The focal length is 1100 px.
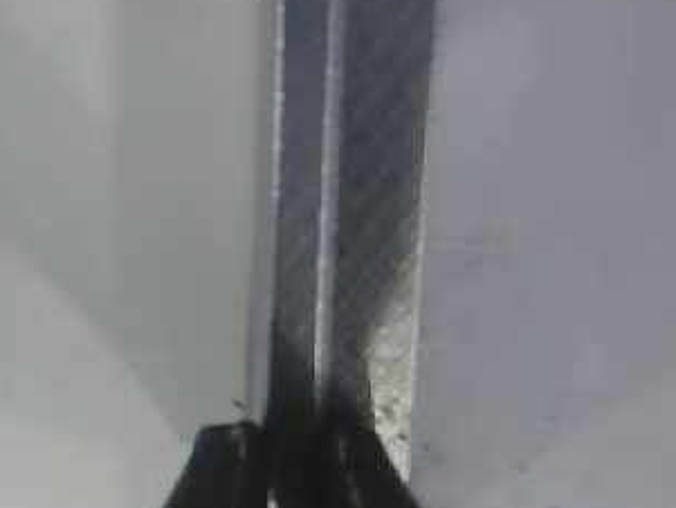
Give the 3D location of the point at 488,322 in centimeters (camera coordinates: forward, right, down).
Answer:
(13.1, 1.8, 0.8)

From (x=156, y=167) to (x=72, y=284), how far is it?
0.02m

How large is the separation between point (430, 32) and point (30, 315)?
55mm

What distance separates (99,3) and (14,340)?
0.04m

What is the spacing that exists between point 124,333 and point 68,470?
0.063 ft

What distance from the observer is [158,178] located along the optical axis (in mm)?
120

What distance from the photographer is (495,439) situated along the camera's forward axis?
0.14 metres

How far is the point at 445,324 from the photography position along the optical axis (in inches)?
5.05

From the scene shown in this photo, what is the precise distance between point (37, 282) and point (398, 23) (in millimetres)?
50

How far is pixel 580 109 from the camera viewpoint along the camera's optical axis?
0.408 feet

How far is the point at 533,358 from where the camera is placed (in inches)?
5.27

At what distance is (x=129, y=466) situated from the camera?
0.13 metres

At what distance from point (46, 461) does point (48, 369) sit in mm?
12

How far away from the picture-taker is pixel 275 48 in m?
0.11

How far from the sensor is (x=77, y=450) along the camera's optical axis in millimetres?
132

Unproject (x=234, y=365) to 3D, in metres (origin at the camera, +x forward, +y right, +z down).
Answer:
(0.126, -0.012, 0.013)

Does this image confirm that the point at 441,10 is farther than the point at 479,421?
No

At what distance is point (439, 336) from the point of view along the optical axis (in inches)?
5.04

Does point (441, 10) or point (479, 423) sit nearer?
point (441, 10)

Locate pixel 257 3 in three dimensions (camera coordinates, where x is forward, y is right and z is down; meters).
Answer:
(0.111, -0.008, -0.025)
